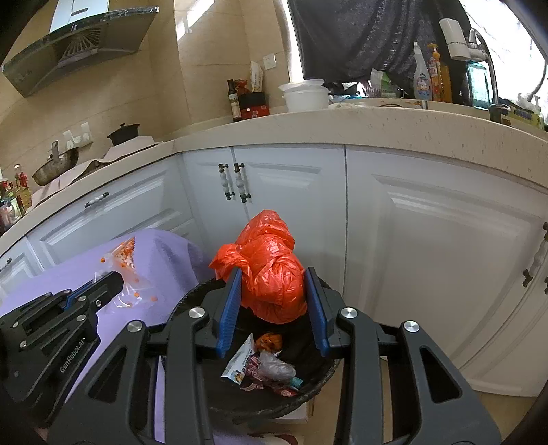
Along the camera's viewing axis, the speckled pale countertop at pixel column 394, row 130 is 0.24 m out.
Depth-wise, pixel column 302, row 138 exceeds pixel column 453, row 226 by 0.12 m.
The camera sees pixel column 223, row 370 at a depth of 0.29 m.
